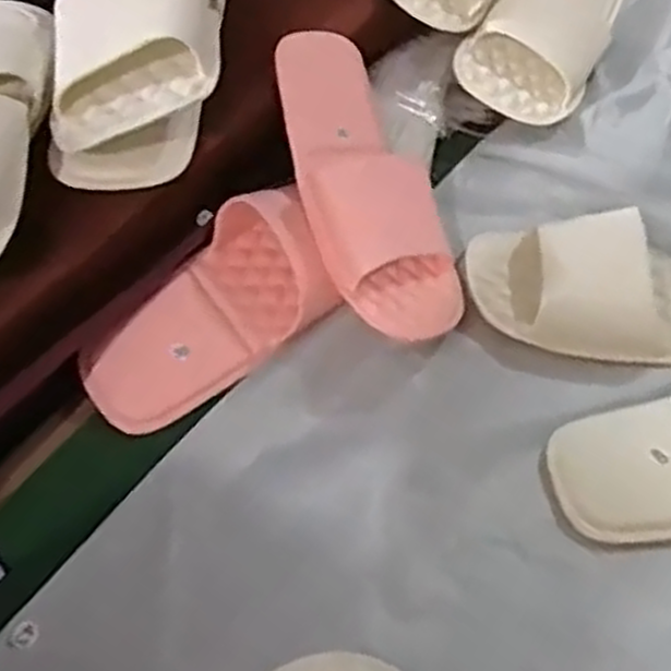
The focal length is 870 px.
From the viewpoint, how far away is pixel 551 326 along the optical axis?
1.878 feet

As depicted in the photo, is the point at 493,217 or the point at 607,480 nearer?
the point at 607,480

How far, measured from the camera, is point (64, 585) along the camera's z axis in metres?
0.509

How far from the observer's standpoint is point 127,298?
0.554 metres

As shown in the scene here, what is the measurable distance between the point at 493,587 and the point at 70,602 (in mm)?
230

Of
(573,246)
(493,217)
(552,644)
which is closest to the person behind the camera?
(552,644)

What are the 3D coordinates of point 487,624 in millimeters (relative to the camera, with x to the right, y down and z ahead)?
(83, 153, 507)

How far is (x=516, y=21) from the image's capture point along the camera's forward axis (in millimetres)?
699

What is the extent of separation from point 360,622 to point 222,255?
0.791 ft

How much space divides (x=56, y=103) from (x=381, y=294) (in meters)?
0.233

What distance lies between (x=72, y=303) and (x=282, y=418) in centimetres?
14.3

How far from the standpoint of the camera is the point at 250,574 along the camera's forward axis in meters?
0.524

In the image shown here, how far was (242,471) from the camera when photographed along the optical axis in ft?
1.772

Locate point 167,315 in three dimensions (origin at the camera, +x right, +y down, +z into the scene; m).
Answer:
(-0.109, -0.015, 0.581)

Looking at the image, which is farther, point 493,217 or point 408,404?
point 493,217

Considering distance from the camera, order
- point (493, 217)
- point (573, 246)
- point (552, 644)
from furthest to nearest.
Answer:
point (493, 217)
point (573, 246)
point (552, 644)

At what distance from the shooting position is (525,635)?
0.502 metres

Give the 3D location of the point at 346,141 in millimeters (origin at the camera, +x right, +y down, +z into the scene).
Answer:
(8, -139, 609)

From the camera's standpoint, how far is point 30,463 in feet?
1.843

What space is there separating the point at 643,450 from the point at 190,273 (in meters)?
0.305

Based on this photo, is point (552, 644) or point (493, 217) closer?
point (552, 644)

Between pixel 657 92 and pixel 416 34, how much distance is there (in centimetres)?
21.0

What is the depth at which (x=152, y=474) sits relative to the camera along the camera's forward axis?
1.751 ft
